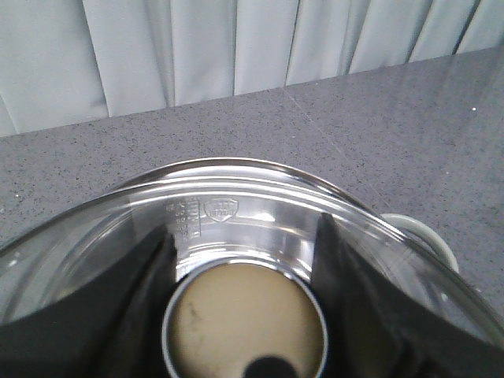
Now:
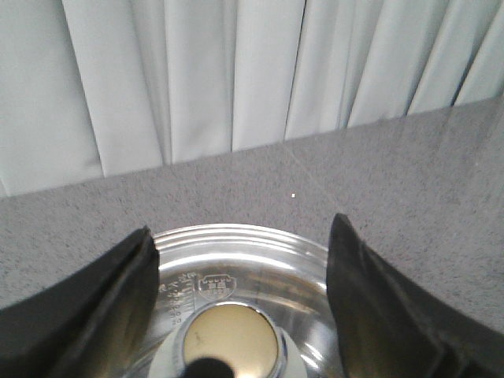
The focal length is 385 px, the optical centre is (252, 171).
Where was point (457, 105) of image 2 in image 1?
[458, 53]
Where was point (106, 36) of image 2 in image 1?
out of view
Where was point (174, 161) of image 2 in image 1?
[177, 103]
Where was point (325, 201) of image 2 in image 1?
[324, 143]
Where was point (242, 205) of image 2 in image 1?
[243, 145]
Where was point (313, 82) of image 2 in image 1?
[315, 24]
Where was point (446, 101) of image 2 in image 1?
[448, 50]
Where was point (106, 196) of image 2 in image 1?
[112, 135]
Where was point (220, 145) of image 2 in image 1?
[222, 89]
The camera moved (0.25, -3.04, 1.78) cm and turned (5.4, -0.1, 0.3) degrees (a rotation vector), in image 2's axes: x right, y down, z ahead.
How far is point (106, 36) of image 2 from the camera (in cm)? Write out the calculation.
Same point in image 1: out of view, so can't triangulate
Depth by eye ≈ 41.7 cm
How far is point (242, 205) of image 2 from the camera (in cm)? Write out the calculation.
Same point in image 1: (243, 145)
Lens distortion: small
Corrected for the turn = (243, 145) rotated by (-5.4, 0.1, -0.3) degrees = (244, 181)
Disparity in y = 181 − 205 = -24 px
Pixels from centre = 181 − 171 = 10 px
Depth = (focal length × move down − pixels from centre × move ahead) ÷ disparity = (385 × (-3.04) − 10 × 1.78) ÷ (-24) = (-1170.4 − 17.8) ÷ (-24) = -1188.2 ÷ (-24) = 49.5 cm
